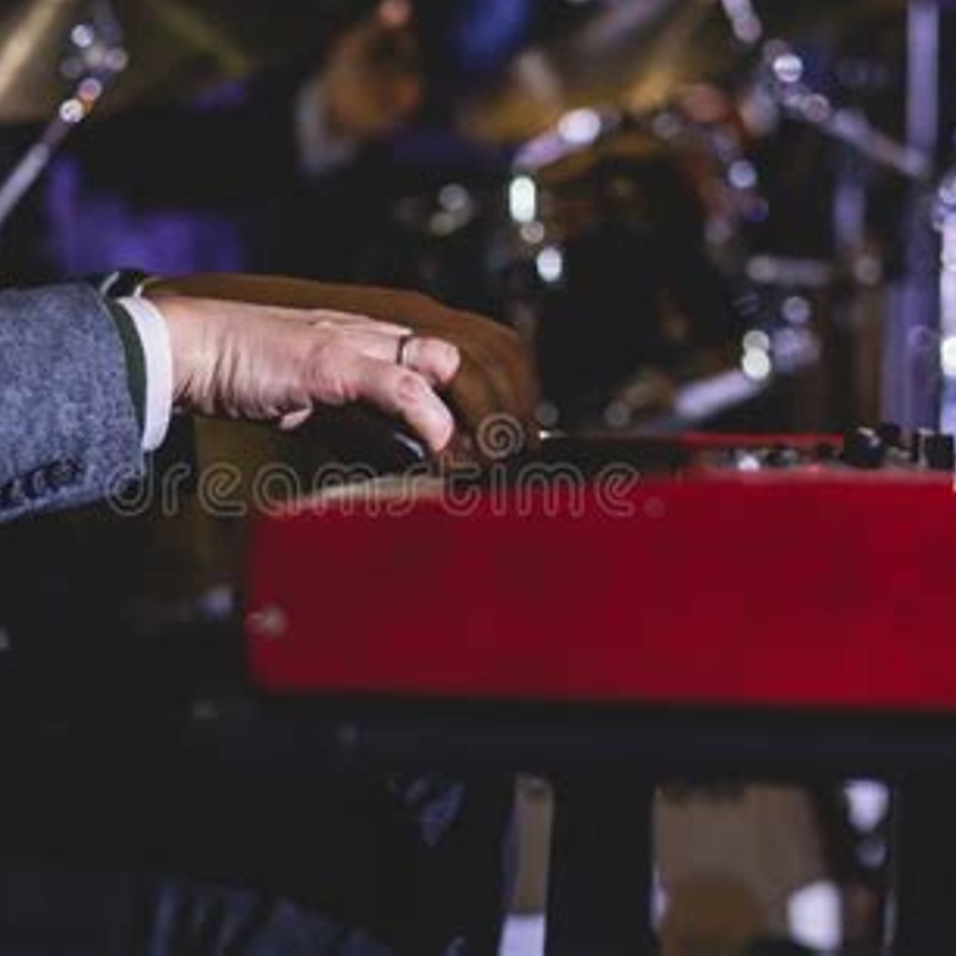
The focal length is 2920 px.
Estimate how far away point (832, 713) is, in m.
1.230
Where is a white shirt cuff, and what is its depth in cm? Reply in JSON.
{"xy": [154, 367], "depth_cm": 139.0}
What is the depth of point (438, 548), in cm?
123.2
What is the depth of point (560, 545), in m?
1.225
